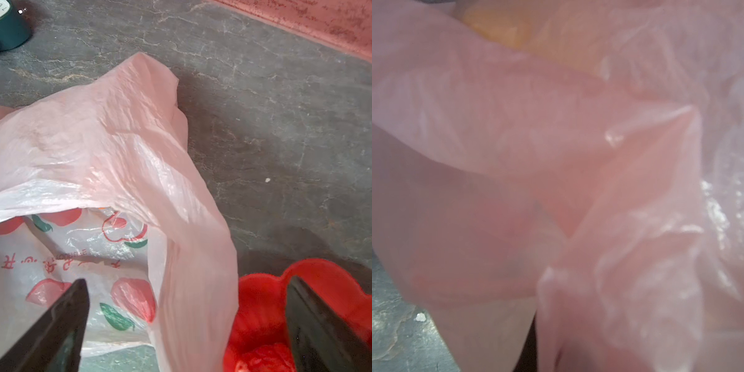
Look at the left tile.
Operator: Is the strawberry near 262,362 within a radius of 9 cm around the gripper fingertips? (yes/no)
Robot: no
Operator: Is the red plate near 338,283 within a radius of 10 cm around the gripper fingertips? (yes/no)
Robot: no
